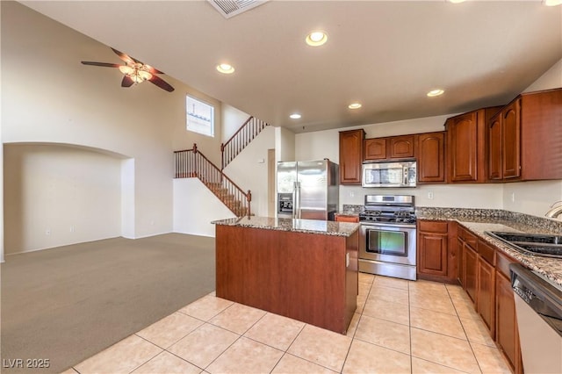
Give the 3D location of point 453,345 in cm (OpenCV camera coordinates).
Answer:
(146, 134, 193)

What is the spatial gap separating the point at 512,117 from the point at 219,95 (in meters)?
3.41

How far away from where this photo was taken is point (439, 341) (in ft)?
6.52

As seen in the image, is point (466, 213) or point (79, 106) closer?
point (466, 213)

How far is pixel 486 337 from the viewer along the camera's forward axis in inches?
79.8

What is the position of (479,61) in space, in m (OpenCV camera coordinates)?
(1.95, -1.24, 2.25)

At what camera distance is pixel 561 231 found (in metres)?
2.14

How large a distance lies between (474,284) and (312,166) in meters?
2.70

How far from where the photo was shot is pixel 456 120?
135 inches

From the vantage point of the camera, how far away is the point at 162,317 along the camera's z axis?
235 centimetres

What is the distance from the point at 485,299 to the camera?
2082 millimetres

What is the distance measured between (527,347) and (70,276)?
16.4 feet

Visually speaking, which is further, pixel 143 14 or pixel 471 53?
pixel 471 53

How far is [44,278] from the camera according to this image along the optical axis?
3.32 metres

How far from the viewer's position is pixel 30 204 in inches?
188

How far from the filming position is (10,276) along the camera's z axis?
3.42 metres

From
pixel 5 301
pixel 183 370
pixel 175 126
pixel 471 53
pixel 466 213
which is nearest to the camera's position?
pixel 183 370

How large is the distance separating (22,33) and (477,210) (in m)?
8.63

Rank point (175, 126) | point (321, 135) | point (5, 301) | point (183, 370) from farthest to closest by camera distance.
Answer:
point (175, 126) > point (321, 135) > point (5, 301) > point (183, 370)

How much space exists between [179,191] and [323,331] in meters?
6.15

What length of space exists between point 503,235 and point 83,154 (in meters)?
7.84

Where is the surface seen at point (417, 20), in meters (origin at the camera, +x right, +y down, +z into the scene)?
(1.02, -1.25, 1.71)

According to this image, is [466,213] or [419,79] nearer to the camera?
[419,79]
